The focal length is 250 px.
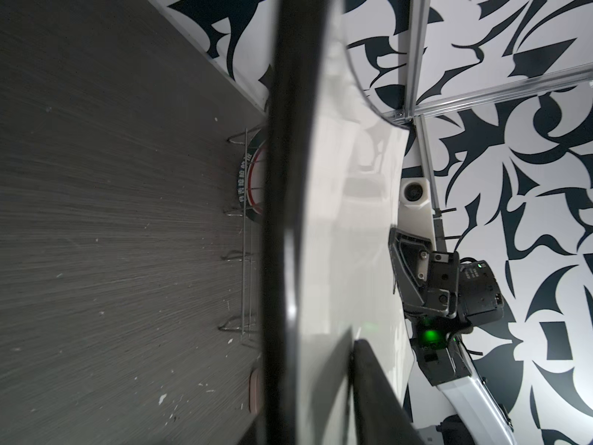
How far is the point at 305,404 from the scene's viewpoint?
0.068m

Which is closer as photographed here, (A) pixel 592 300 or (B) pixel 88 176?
(B) pixel 88 176

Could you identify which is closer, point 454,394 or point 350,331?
point 350,331

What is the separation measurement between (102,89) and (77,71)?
0.024 m

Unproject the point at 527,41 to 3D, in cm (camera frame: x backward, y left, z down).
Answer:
(-51.0, -55.0, -40.4)

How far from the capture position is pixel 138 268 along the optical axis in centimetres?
32.9

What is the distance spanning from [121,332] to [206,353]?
0.145 meters

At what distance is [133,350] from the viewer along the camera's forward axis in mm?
316

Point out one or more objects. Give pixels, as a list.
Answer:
- round teal-rimmed plate (249, 180)

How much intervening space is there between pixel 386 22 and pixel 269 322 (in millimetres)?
605

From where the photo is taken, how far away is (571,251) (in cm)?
60.5

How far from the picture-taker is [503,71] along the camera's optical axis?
0.610 meters

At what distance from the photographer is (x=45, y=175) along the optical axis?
26.0 centimetres

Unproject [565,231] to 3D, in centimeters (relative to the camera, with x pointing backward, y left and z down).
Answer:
(-61.2, -76.1, 2.6)

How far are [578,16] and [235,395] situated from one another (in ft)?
3.259

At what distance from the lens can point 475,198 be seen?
703mm

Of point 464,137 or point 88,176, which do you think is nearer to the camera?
point 88,176

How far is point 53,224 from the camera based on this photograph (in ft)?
0.858
